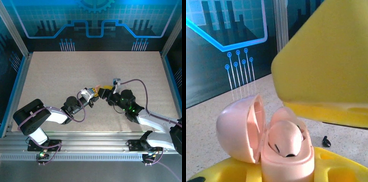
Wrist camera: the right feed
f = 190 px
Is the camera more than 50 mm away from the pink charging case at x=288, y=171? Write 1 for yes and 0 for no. 1
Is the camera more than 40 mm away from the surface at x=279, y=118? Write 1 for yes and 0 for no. 1
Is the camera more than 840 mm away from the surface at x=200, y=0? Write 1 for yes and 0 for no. 0
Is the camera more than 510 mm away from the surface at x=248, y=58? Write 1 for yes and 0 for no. 1
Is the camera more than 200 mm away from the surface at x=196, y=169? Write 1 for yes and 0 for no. 1
